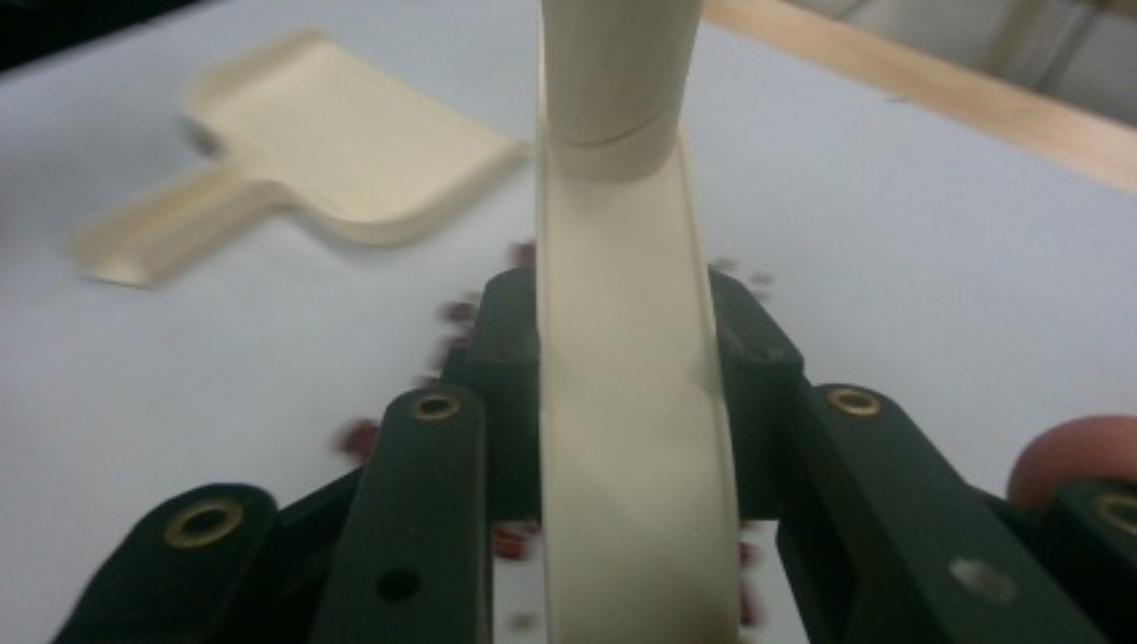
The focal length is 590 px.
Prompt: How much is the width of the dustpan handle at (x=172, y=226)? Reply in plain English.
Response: About 1.3 inches, judging by the image.

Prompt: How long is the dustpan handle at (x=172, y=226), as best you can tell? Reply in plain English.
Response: Best guess, 3.1 inches.

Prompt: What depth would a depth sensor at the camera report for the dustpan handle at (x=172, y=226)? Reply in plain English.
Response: About 9.7 inches from the camera.

